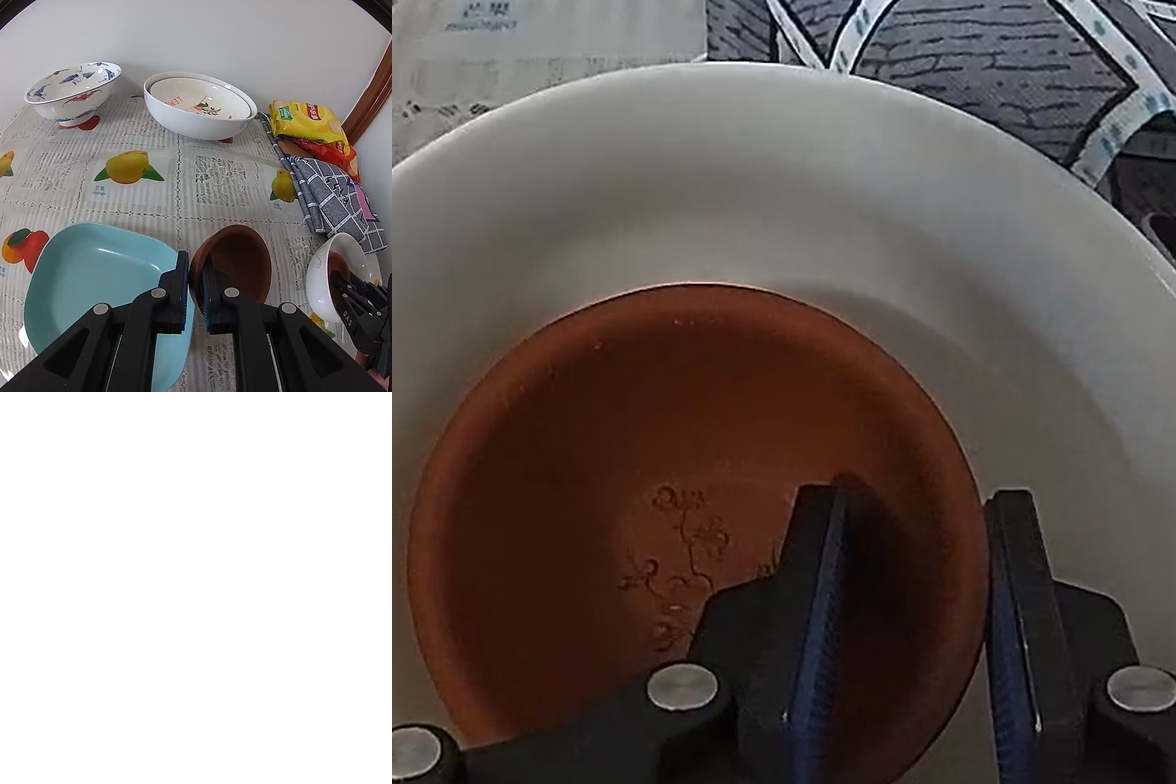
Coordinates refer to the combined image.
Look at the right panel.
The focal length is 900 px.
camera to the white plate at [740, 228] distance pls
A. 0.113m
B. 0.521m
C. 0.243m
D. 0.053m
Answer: A
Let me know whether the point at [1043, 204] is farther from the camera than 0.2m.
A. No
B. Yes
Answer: A
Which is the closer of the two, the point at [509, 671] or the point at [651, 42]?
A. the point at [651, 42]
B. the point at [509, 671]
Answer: B
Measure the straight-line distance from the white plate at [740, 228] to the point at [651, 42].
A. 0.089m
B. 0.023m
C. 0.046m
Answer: A
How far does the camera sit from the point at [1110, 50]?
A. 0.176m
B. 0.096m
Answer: B
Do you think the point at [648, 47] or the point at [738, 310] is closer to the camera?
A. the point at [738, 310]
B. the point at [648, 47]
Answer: A
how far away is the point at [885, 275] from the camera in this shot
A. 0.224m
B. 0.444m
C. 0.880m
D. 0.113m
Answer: D
